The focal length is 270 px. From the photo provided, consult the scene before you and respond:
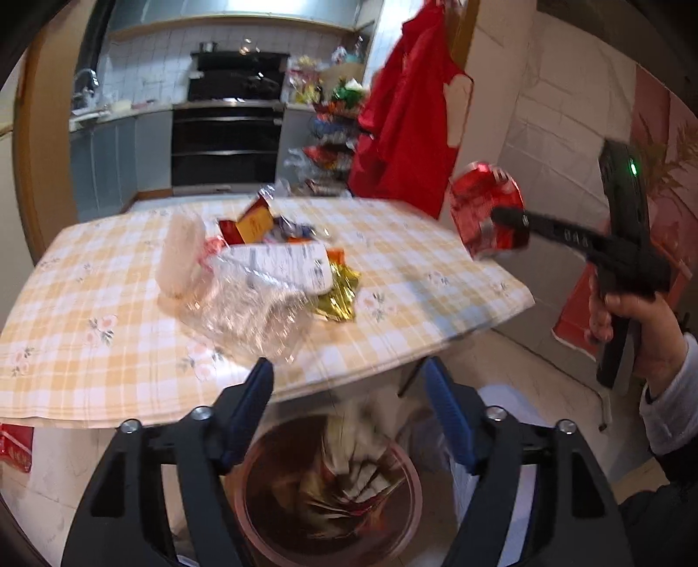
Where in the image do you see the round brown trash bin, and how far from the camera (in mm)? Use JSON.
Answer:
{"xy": [331, 492], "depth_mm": 345}

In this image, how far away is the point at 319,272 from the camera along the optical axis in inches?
14.68

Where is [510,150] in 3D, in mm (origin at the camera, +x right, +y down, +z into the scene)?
(725, -620, 916)

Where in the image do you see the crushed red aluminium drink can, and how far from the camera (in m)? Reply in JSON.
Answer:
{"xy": [487, 209], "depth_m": 0.238}

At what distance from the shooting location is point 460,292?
539 millimetres

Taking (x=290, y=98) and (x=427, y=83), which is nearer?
(x=427, y=83)

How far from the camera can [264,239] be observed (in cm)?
45.2

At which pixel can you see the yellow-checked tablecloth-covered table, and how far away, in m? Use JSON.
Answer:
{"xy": [415, 305], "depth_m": 0.470}

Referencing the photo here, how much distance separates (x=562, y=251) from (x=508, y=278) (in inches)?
23.88

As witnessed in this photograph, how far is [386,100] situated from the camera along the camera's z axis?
2.616 ft

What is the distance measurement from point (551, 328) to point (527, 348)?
18.7 centimetres

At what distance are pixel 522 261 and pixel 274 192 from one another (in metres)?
1.462

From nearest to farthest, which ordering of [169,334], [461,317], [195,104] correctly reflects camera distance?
[169,334] → [461,317] → [195,104]

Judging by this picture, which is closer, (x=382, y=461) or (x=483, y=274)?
(x=382, y=461)

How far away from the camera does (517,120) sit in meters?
0.830

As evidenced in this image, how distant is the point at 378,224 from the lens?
73.3 centimetres

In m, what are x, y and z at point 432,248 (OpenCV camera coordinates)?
(0.226, -0.110, 0.683)

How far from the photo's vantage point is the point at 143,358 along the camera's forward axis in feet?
0.861

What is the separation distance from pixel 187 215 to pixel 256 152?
75.75 inches

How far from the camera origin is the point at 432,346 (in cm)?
40.0
